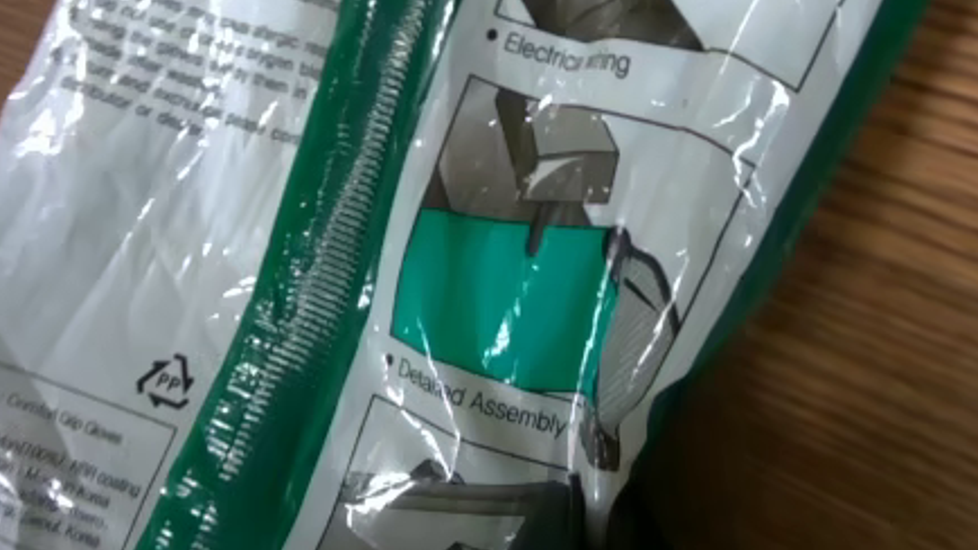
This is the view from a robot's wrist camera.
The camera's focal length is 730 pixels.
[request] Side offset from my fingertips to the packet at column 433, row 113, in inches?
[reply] 0.8 in left, more or less.
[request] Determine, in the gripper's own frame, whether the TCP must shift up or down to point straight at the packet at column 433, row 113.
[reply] Go up.
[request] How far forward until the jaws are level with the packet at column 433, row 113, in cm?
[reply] About 2.1 cm.
